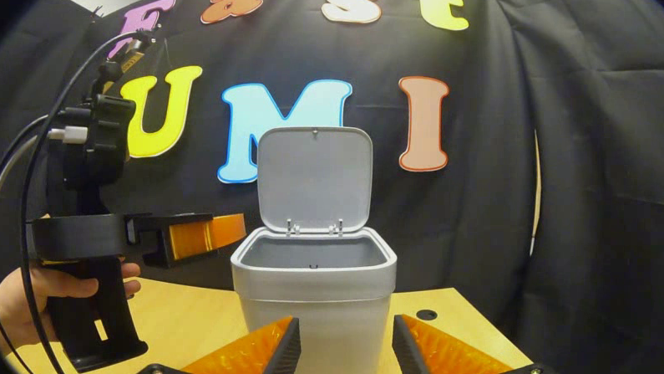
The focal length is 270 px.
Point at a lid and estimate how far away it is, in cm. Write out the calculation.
Pixel: (315, 159)
Opposite edges: (257, 180), (371, 180)
Apparent span = 371 − 257 = 114 px
Actual span ≈ 19.3 cm
Depth = focal length × actual span ÷ apparent span = 270 × 19.3 ÷ 114 = 45.7 cm
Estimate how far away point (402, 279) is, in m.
0.77
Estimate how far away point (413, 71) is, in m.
0.64
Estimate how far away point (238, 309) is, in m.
0.57
